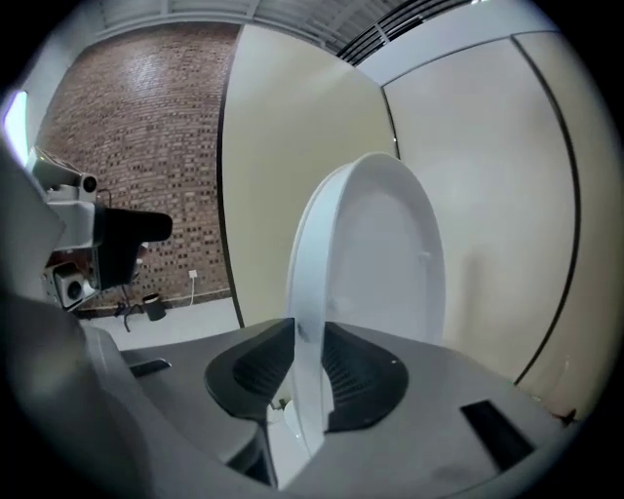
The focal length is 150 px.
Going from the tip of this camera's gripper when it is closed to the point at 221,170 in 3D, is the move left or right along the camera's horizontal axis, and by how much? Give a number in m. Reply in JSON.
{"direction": "left", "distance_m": 0.203}

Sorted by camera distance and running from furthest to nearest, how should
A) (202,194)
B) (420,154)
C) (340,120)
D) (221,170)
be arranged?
(202,194) → (420,154) → (340,120) → (221,170)

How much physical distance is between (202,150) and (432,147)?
2.101 metres

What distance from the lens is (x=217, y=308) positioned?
1.448 metres

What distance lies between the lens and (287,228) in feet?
1.321

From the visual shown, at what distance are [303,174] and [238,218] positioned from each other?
0.226 m

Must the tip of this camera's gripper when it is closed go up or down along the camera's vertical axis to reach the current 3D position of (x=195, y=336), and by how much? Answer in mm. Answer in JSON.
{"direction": "down", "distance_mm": 723}

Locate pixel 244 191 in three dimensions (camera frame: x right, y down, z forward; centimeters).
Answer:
(-16.0, -13.9, 33.2)

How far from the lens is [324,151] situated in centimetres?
43.7

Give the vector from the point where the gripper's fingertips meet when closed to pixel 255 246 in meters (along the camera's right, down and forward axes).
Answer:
(-0.129, -0.057, 0.257)

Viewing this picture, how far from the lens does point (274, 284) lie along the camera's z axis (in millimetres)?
400

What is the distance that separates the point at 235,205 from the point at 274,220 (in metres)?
0.106

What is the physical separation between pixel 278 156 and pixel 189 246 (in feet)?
5.335

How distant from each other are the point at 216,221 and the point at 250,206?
1.477 m

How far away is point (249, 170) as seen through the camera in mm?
330

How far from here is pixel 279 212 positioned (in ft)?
1.266

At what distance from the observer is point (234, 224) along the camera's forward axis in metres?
0.331

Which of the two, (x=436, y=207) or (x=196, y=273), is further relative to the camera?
(x=196, y=273)

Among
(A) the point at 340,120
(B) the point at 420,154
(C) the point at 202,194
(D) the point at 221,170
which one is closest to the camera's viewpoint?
(D) the point at 221,170

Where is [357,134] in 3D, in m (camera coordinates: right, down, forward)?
(0.201, -0.471, 0.509)

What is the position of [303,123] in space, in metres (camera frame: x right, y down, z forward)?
(-0.017, -0.397, 0.386)

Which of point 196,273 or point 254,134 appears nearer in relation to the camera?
point 254,134

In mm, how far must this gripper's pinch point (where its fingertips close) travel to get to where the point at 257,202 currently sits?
323

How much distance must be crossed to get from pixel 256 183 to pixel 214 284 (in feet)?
5.503

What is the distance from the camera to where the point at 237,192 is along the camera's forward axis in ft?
1.065

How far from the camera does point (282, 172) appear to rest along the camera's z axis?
37.5cm

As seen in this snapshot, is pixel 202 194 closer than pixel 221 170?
No
